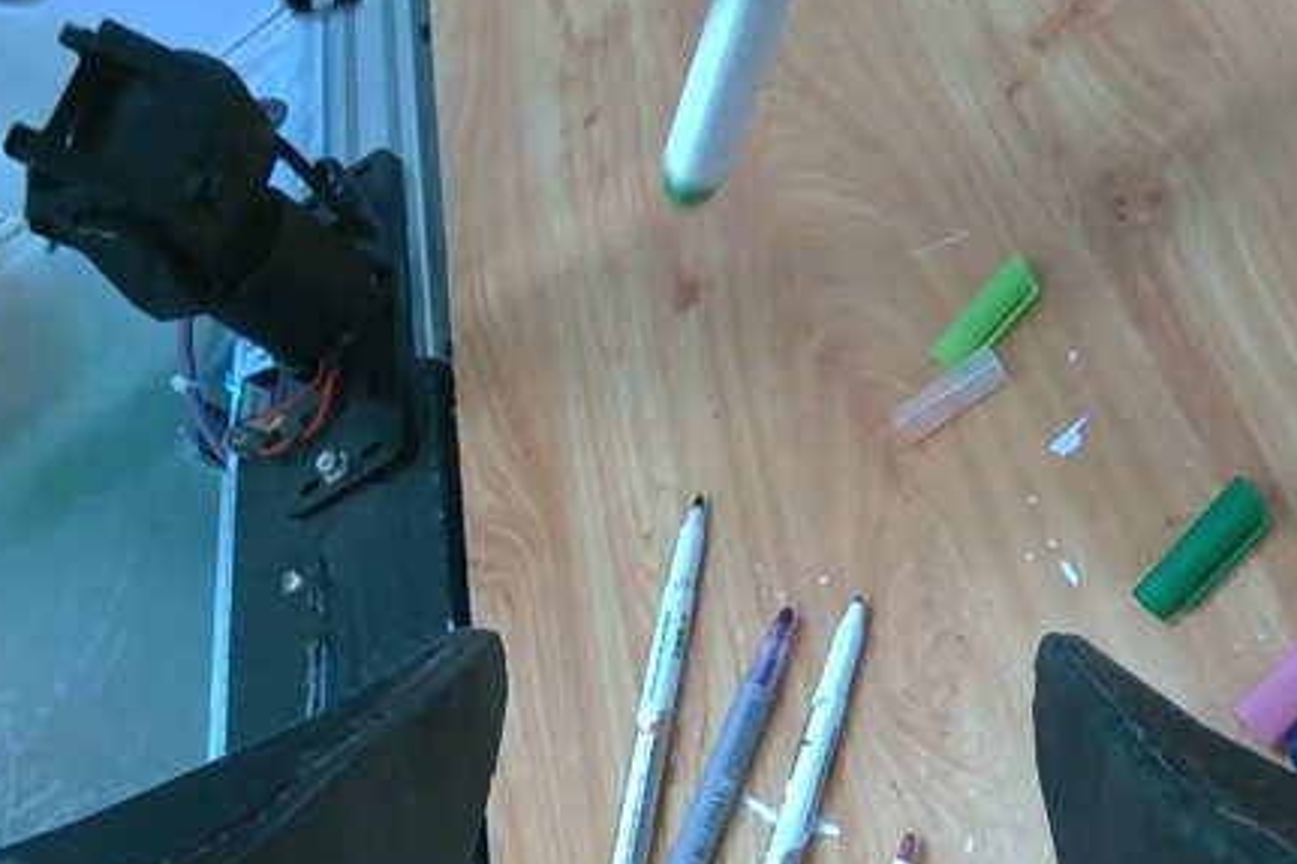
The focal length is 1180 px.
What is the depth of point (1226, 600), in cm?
30.4
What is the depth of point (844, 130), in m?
0.45
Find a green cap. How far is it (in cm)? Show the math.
Pixel: (1009, 290)
Edge pixels: (944, 366), (1030, 270)
Size in the image = sqrt((1030 - 944)**2 + (366 - 270)**2) = 129 px
True size ~ 4.0 cm
Depth = focal length * true size / size in the image = 1180 * 4.0 / 129 = 36.6 cm
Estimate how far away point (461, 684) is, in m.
0.13
